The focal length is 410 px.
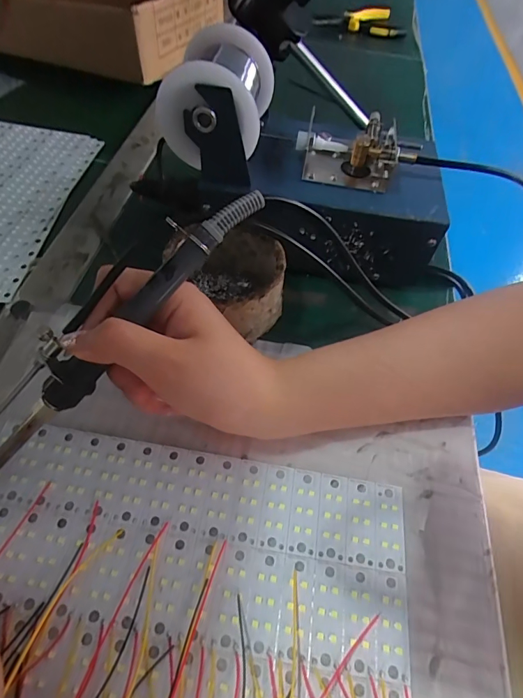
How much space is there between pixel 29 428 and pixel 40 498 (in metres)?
0.041

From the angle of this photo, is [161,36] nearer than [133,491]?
No

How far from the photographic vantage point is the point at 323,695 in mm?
186

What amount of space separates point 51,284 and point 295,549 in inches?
10.02

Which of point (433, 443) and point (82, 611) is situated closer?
point (82, 611)

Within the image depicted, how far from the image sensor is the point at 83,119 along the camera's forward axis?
56.2 centimetres

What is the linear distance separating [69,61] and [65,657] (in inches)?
22.73

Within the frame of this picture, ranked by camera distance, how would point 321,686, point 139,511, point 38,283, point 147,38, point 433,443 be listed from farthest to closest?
point 147,38
point 38,283
point 433,443
point 139,511
point 321,686

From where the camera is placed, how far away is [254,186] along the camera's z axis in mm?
285

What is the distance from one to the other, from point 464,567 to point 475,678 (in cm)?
4.8

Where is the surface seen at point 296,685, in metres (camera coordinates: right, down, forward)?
(0.016, 0.154, 0.187)

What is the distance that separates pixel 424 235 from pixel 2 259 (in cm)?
32.6

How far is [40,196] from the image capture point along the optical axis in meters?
0.374

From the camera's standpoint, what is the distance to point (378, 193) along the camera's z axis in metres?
0.294

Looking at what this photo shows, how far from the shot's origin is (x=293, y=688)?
7.34 inches

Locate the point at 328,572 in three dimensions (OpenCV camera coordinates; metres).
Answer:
(0.035, 0.118, 0.215)

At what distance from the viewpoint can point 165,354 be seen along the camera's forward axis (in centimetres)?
19.1

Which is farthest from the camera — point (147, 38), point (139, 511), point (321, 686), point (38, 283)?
point (147, 38)

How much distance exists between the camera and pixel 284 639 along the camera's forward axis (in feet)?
0.646

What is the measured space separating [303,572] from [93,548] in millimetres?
110

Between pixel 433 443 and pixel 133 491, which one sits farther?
pixel 433 443

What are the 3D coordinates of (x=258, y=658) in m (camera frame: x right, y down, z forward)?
(-0.001, 0.145, 0.192)

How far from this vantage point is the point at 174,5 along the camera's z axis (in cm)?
45.6
